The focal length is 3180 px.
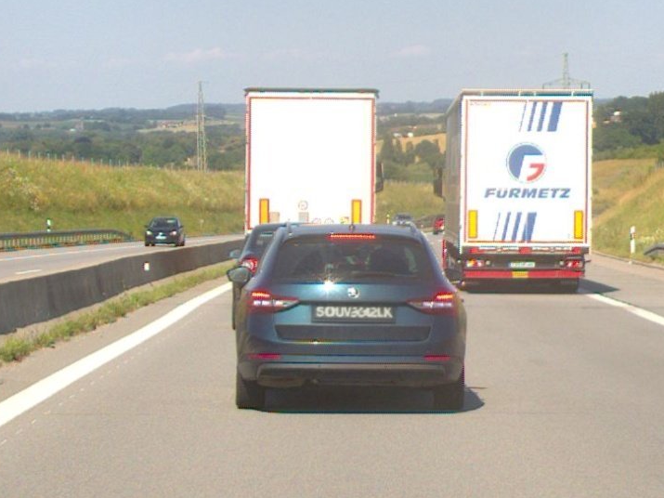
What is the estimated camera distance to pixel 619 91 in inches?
2392

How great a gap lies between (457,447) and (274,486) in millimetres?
3364

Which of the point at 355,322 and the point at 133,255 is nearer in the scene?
the point at 355,322

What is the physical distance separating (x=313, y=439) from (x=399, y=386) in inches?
65.3

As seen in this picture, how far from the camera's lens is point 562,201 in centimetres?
6077

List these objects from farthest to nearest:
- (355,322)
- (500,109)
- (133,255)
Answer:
(500,109) → (133,255) → (355,322)

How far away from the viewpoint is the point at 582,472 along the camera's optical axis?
61.7ft

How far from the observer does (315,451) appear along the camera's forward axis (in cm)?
2023

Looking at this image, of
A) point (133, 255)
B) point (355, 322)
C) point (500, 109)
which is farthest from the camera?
point (500, 109)

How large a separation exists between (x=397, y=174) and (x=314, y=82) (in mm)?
2362

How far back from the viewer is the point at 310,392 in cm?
2302

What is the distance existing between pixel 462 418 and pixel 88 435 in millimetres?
3172

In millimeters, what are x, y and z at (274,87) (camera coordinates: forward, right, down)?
(60980, -1097, -3059)

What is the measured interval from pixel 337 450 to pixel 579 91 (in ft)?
134

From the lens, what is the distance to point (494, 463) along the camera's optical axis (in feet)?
64.0

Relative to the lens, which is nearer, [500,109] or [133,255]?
[133,255]

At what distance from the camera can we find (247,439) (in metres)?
21.2

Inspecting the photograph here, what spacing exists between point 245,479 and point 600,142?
4304 cm

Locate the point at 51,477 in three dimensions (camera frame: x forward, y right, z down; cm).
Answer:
(1817, -160, 129)

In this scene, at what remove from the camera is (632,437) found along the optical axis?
21884 millimetres

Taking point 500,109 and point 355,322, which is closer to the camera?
point 355,322

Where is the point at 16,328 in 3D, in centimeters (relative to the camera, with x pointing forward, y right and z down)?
(3356, -333, 83)

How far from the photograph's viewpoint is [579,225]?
6072 centimetres
